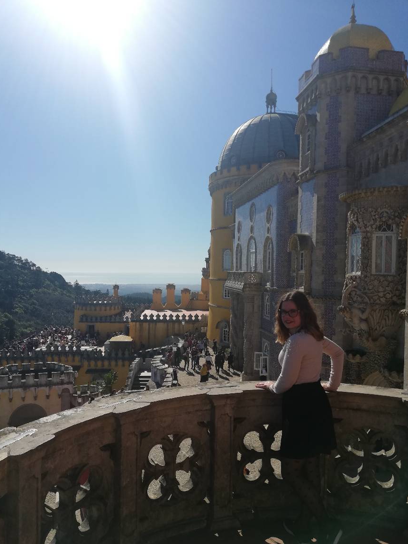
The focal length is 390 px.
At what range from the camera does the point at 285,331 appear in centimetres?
343

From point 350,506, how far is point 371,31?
15.5 meters

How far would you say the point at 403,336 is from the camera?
1060 centimetres

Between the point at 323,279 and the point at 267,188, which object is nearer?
the point at 323,279

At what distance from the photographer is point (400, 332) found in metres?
10.7

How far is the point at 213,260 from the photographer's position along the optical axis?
3350cm

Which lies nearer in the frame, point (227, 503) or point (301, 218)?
point (227, 503)

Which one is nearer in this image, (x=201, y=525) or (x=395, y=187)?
(x=201, y=525)

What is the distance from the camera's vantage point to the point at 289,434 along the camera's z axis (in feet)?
10.4

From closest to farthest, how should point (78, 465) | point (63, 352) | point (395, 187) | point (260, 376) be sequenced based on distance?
point (78, 465) → point (395, 187) → point (260, 376) → point (63, 352)

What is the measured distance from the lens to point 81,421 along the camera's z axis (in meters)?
2.85

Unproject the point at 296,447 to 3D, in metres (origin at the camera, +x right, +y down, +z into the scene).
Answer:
(0.74, 1.39, 3.12)

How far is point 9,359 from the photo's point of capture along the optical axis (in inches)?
1315

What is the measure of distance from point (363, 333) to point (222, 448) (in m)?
8.54

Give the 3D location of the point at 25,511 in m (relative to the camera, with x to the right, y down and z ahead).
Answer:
(-1.09, 1.46, 2.39)

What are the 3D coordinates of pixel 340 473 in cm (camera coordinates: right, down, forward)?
(125, 185, 360)

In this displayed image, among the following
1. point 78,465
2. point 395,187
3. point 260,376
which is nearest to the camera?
point 78,465

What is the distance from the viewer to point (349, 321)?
11.2 metres

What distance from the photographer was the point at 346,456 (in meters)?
3.57

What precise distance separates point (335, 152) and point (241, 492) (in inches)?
502

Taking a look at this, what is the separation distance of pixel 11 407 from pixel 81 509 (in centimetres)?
2414

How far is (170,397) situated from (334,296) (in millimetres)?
11420

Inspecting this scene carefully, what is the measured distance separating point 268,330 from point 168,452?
17228 millimetres
